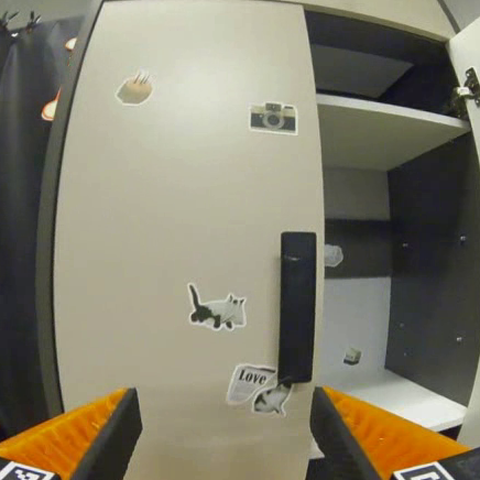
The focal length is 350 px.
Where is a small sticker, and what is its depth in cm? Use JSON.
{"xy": [220, 314], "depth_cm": 30.2}
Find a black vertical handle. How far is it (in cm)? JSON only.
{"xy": [298, 240], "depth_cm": 27.5}
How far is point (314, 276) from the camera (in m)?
0.28
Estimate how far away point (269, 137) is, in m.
0.32
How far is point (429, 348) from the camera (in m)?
0.48
